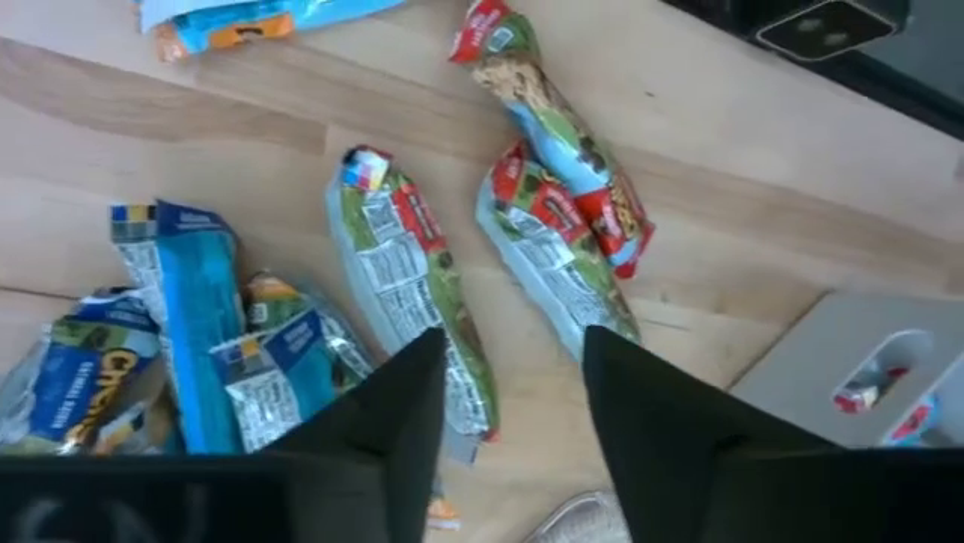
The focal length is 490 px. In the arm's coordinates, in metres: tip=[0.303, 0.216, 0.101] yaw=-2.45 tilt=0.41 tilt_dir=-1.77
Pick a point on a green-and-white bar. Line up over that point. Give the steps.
Green-and-white bar: at (410, 260)
Spot straight below the gripper: (432, 292)
Gap right in the picture ≈ -0.008 m
Gap up in the picture ≈ 0.013 m
Picture right, in the arm's axes = (cos(yaw), sin(yaw)) = (cos(-2.45), sin(-2.45)) = (-0.770, -0.638)
Picture up, in the arm's axes = (-sin(yaw), cos(yaw)) = (0.638, -0.770)
Move = gap right × picture right + gap up × picture up = -0.008 × (-0.770, -0.638) + 0.013 × (0.638, -0.770) = (0.014, -0.005) m
Target = tip + move = (0.303, 0.216) + (0.014, -0.005) = (0.317, 0.211) m
Length of the move = √(0.014² + (-0.005)²) = 0.015 m
Already lined up (within 0.02 m)? 0.015 < 0.02, so yes
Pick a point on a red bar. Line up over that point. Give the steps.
Red bar: at (570, 228)
Spot straight below the gripper: (432, 292)
Gap right in the picture ≈ 0.057 m
Gap up in the picture ≈ 0.025 m
Picture right, in the arm's axes = (cos(yaw), sin(yaw)) = (cos(-2.45), sin(-2.45)) = (-0.770, -0.638)
Picture up, in the arm's axes = (-sin(yaw), cos(yaw)) = (0.638, -0.770)
Move = gap right × picture right + gap up × picture up = 0.057 × (-0.770, -0.638) + 0.025 × (0.638, -0.770) = (-0.028, -0.056) m
Target = tip + move = (0.303, 0.216) + (-0.028, -0.056) = (0.275, 0.160) m
Length of the move = √((-0.028)² + (-0.056)²) = 0.063 m
Already lined up (within 0.02 m)? 0.063 ≥ 0.02, so no
